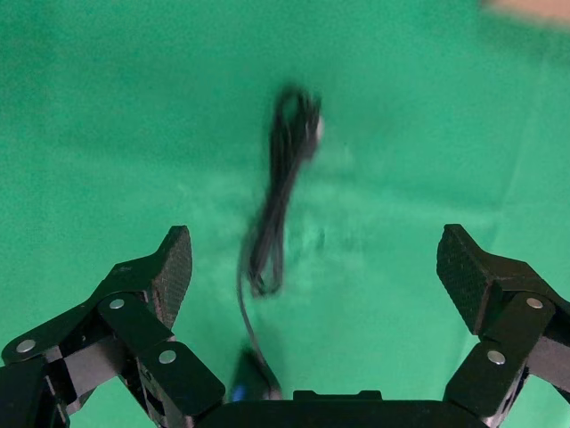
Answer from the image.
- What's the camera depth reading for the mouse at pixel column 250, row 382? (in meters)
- 0.290 m
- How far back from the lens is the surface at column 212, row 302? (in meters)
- 0.274 m
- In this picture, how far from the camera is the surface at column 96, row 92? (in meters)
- 0.232 m
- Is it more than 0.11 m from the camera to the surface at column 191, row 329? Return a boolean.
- true
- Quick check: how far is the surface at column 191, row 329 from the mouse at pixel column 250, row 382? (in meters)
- 0.062 m
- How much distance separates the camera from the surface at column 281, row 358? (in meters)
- 0.293 m
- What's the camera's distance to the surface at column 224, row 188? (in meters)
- 0.259 m
